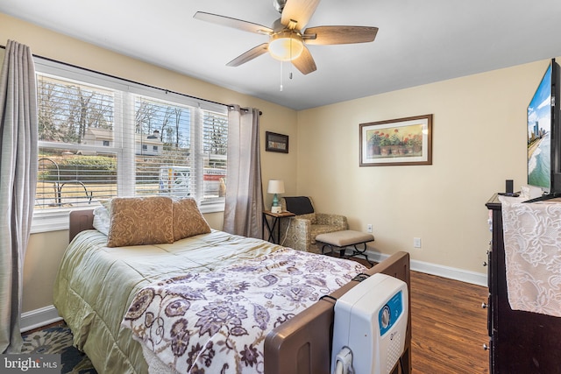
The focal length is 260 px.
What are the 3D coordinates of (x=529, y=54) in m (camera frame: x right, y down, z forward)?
(2.36, -1.25, 2.42)

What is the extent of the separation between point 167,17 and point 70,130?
1298 mm

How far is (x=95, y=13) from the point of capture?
1.89 metres

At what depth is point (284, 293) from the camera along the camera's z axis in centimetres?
111

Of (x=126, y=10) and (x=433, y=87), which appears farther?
(x=433, y=87)

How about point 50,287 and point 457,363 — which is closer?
point 457,363

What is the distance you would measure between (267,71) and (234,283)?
237cm

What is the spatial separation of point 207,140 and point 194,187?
0.63 metres

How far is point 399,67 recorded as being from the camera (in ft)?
8.89

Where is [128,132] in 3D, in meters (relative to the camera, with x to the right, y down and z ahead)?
(-1.54, -0.55, 2.60)

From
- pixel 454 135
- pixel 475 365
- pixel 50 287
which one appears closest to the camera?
pixel 475 365

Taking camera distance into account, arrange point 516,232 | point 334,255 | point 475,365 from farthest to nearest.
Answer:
point 334,255, point 475,365, point 516,232

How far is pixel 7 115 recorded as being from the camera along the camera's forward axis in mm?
1807

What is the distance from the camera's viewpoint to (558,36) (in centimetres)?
211

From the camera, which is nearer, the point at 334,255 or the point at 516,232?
the point at 516,232

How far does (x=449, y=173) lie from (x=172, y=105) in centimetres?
337

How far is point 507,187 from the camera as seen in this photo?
7.20ft

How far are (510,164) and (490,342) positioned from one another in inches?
87.5

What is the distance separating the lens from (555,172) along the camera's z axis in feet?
3.74

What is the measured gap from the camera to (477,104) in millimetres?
2879

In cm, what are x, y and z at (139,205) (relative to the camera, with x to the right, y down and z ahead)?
(-118, 15, 215)

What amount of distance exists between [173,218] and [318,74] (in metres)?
2.18

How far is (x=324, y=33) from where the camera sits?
5.53 feet
